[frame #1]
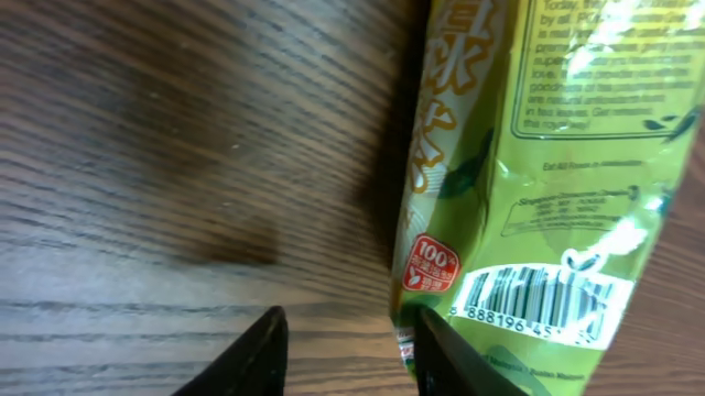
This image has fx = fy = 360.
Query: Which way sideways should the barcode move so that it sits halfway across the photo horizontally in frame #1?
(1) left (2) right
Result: (1)
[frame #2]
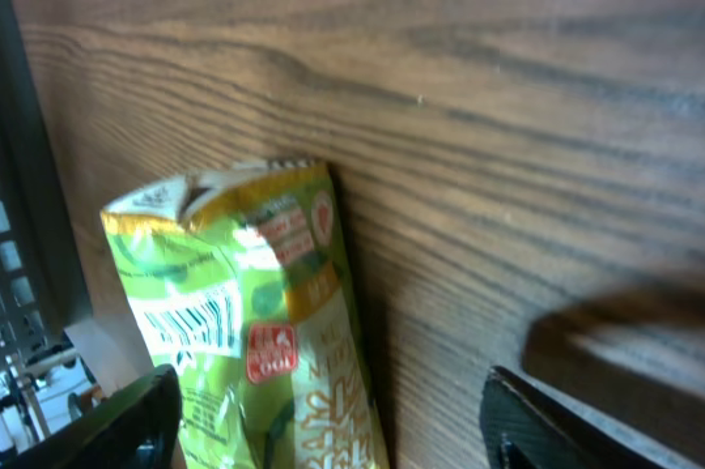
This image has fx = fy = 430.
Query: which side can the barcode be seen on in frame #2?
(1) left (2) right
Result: (1)
